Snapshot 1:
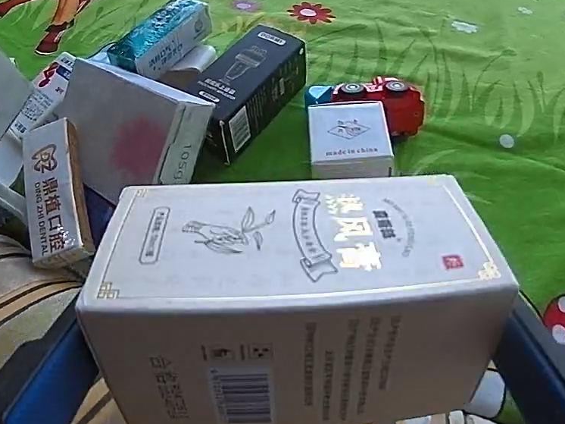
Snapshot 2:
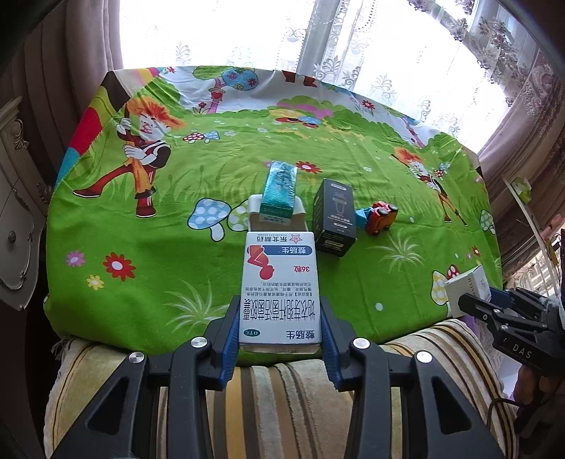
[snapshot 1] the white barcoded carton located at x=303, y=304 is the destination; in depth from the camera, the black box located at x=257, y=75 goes closer
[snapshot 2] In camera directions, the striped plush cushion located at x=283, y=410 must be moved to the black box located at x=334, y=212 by 5.6 centimeters right, 13.9 centimeters up and 11.5 centimeters forward.
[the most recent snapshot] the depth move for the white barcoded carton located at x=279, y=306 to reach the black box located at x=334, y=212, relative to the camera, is farther
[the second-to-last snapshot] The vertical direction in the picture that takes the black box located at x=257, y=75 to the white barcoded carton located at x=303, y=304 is down.
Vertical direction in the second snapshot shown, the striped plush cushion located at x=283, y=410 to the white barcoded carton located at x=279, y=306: up.
